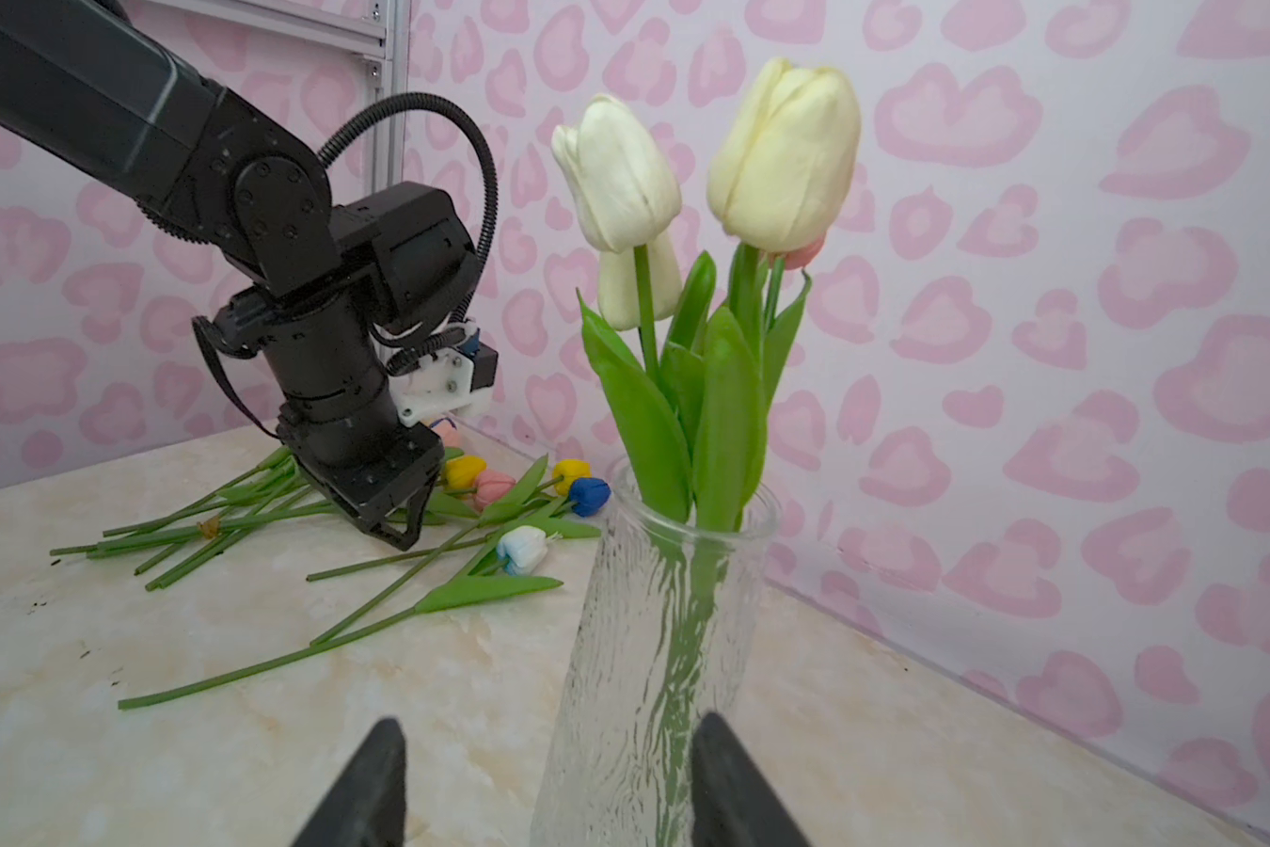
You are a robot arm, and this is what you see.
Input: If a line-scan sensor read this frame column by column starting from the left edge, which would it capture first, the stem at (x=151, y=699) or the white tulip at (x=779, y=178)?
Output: The stem
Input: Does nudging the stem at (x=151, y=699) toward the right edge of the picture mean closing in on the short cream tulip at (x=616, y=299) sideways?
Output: Yes
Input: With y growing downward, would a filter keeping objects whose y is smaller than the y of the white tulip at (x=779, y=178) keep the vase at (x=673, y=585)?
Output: No
